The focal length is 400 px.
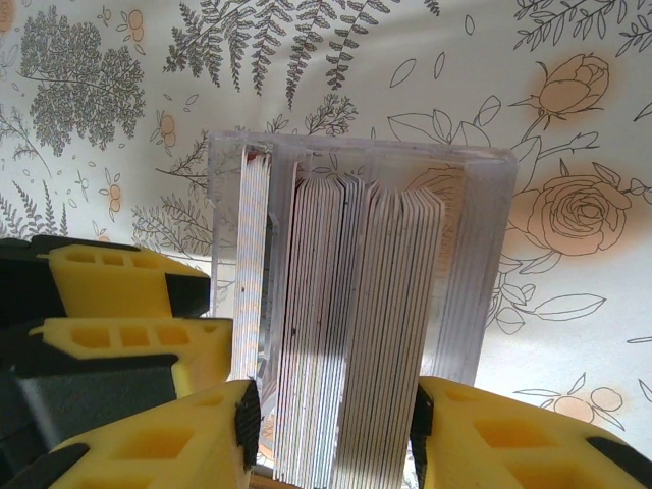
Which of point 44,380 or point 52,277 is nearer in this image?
point 44,380

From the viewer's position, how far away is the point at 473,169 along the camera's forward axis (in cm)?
13.9

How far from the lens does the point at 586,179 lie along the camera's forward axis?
0.124m

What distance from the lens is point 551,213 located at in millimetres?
130

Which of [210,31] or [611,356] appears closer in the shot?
[611,356]

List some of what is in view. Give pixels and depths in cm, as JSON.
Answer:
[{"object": "cards", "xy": [346, 326], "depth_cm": 9.7}]

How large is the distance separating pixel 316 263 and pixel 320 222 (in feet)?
0.033

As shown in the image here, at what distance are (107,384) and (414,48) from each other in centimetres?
14.6

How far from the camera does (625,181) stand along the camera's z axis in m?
0.119

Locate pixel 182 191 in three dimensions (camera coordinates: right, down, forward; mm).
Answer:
(-78, -28, 211)

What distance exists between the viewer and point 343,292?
0.317ft

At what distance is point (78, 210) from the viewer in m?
0.261

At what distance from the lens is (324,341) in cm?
10.0

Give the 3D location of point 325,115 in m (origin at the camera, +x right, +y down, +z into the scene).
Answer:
(-0.001, -0.053, 0.164)

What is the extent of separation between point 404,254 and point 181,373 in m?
0.076

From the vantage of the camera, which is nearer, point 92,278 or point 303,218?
point 303,218

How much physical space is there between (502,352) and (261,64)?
155 millimetres

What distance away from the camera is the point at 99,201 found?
0.248m
